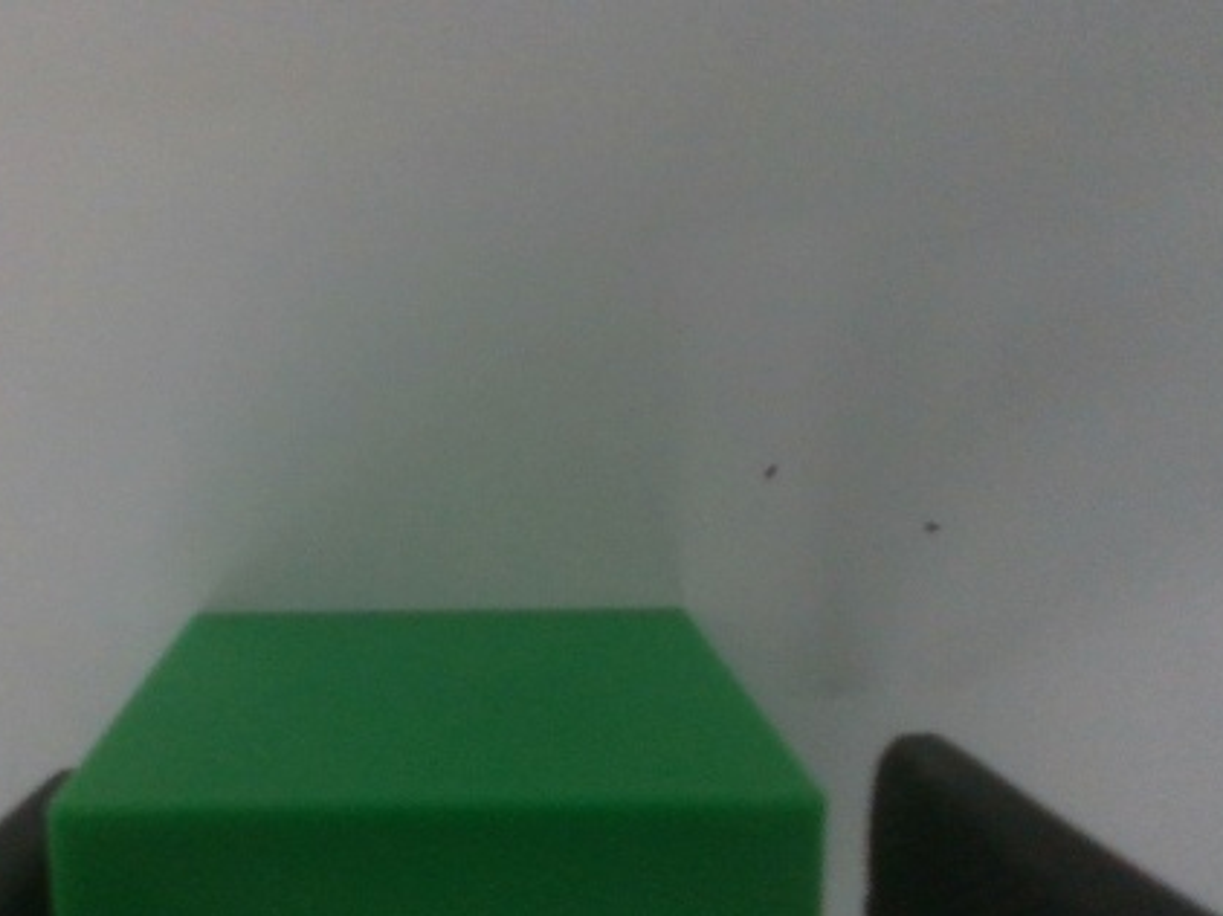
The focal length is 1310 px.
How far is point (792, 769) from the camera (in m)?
0.096
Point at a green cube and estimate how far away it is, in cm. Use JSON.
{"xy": [430, 827], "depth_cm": 8.9}
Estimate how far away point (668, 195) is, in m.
0.129
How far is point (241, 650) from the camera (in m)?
0.121
